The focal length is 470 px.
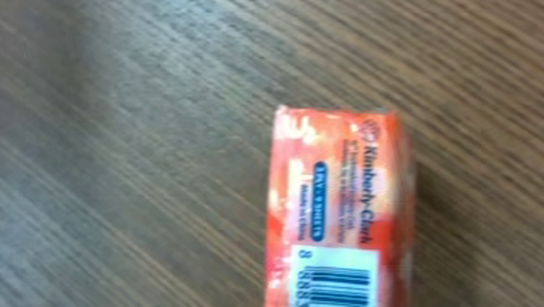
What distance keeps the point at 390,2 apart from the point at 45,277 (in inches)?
5.72

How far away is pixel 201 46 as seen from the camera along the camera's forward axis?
15.5 cm

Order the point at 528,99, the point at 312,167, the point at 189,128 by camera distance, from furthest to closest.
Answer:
the point at 189,128, the point at 528,99, the point at 312,167

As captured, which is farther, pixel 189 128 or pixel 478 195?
pixel 189 128

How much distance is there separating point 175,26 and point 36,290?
10.2 cm

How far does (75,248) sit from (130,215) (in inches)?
0.93

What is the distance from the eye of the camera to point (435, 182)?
13.2 cm

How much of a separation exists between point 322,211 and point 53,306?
120mm

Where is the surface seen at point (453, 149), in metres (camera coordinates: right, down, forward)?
(0.052, -0.001, 0.131)

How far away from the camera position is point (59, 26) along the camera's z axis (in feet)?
0.555

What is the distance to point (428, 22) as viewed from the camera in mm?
137

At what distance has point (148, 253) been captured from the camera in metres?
0.152

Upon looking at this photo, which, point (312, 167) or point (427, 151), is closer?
point (312, 167)

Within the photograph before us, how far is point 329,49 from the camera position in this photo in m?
0.144

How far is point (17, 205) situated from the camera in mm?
166

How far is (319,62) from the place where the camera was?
5.68 inches

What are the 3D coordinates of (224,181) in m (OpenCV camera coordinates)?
(-0.015, 0.009, 0.148)

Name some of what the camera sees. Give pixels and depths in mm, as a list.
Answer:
- desk [55, 92]: 167 mm
- orange packet [332, 266]: 83 mm
